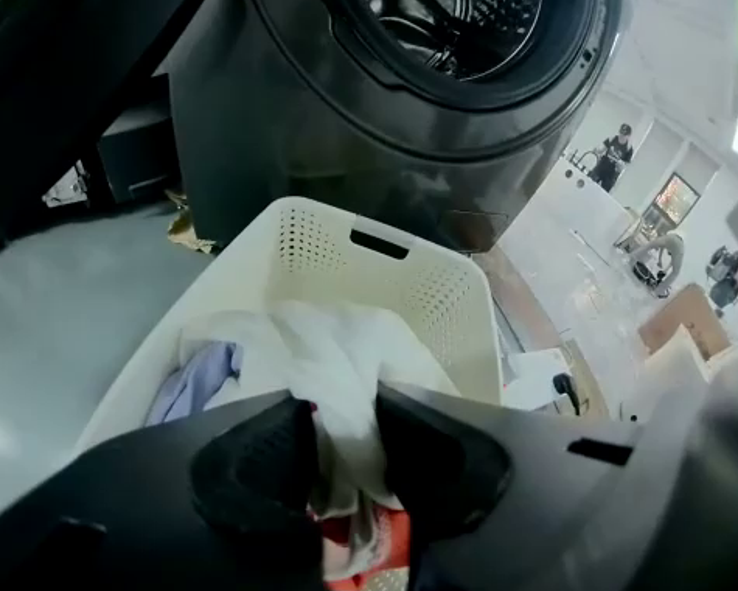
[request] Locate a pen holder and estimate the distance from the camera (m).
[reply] pen holder not visible
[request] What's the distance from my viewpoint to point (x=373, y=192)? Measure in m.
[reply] roughly 0.305 metres
